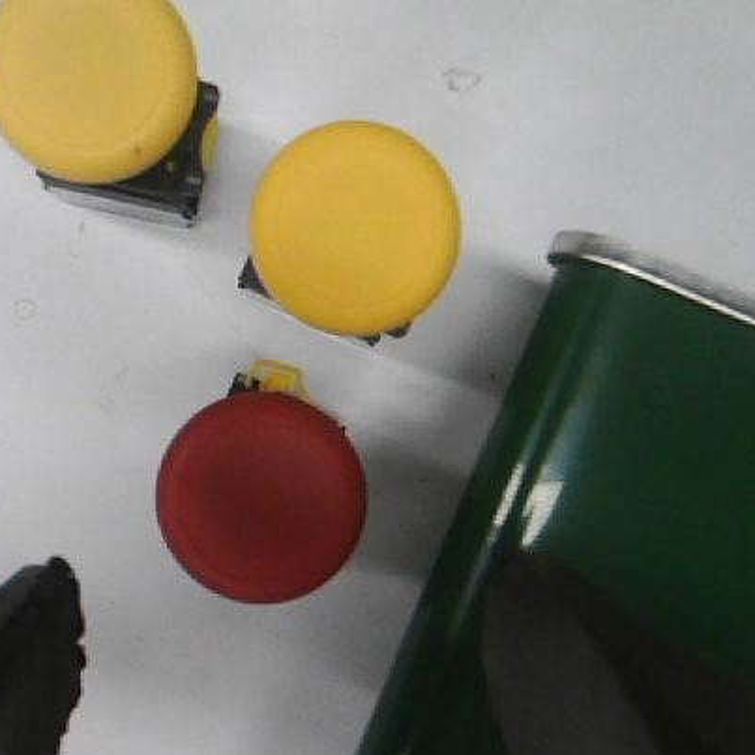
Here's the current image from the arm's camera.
[INFO] grip width for the red button at pixel (261, 476) (cm): 3.8
